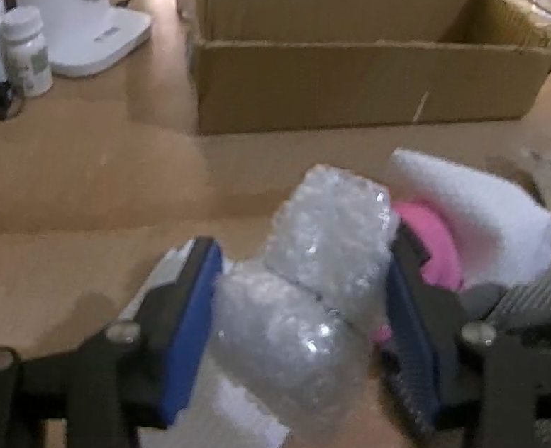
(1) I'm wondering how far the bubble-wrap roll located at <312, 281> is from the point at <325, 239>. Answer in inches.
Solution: 0.5 in
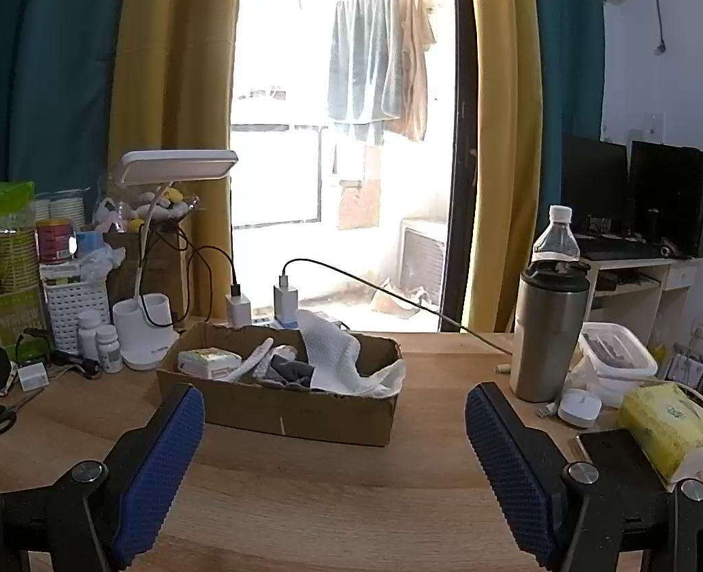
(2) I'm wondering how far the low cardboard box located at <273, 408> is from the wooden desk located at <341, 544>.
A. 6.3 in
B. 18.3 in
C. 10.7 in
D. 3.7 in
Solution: A.
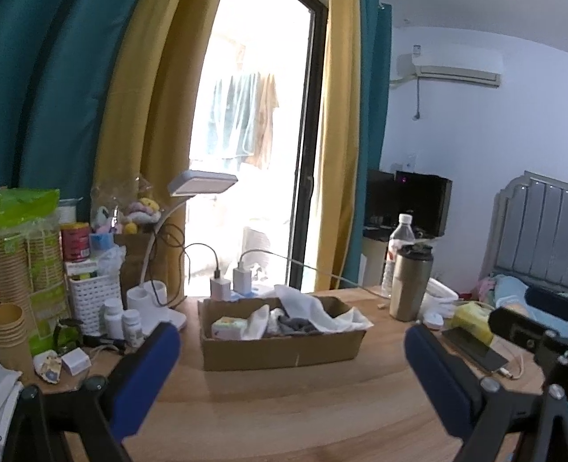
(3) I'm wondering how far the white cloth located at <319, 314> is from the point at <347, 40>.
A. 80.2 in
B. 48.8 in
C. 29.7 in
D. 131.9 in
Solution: B.
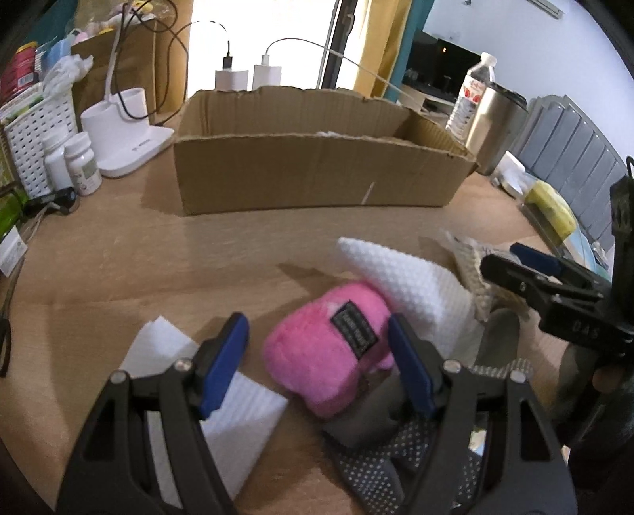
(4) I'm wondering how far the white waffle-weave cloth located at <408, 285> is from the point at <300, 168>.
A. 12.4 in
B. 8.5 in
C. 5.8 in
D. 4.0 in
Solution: D.
